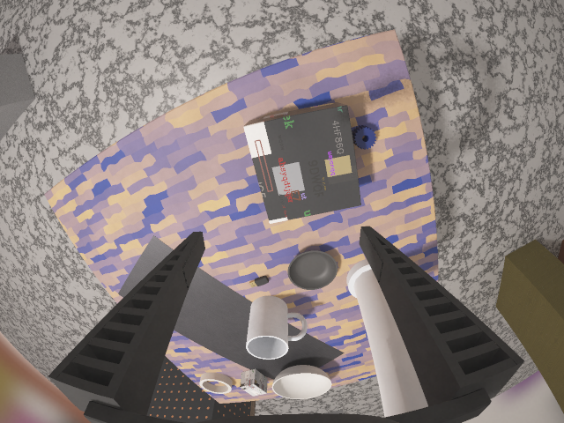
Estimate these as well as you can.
true distance the surface at (471, 42) to the gear at (367, 138)	1170 mm
closer to camera (the plug at (259, 281) vs the gear at (367, 138))	the gear
depth reading for the bowl at (312, 270)	484 mm
closest to lens, the mug at (270, 324) or the box at (305, 161)	the box
measured distance the bowl at (312, 270) to the mug at (270, 324)	123 mm
range to the surface at (106, 115)	1066 mm
